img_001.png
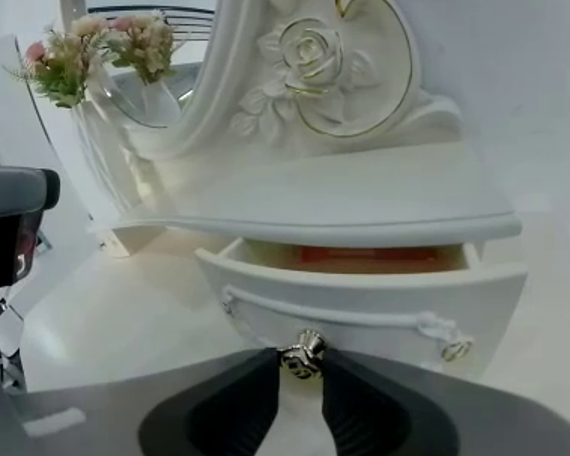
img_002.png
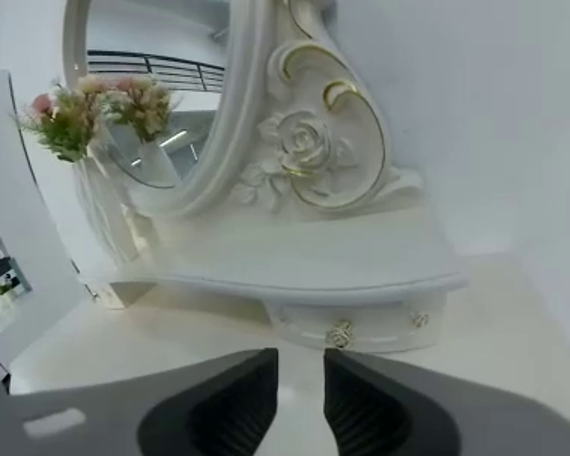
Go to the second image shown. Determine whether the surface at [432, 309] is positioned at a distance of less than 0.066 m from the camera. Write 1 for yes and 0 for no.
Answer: 0
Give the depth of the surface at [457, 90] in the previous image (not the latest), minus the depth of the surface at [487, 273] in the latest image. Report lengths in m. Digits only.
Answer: -0.068
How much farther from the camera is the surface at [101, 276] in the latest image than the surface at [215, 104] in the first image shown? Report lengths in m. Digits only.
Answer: 0.154
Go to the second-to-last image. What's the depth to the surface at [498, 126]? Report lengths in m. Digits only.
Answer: 0.152
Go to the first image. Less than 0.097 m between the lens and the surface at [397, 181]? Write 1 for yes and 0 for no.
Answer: 0
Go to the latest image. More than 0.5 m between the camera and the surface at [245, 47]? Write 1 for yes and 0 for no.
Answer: 0
